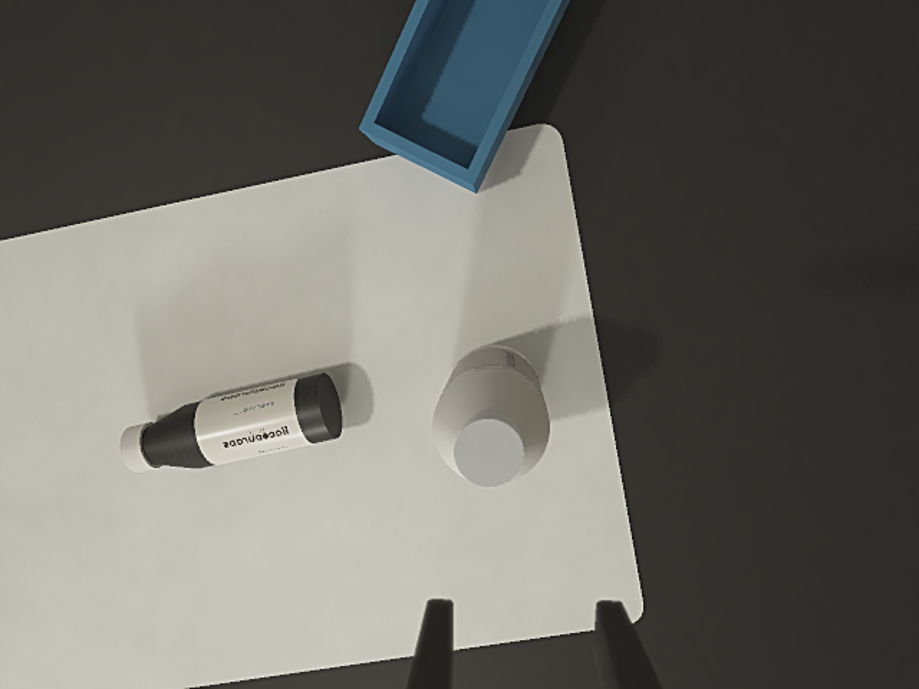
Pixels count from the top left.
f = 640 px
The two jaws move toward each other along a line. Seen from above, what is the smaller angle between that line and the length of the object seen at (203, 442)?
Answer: 13°
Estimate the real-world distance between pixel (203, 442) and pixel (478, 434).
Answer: 8 inches
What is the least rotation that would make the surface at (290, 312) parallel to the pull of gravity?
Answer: 90°
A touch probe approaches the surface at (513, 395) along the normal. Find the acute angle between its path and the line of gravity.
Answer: 60°
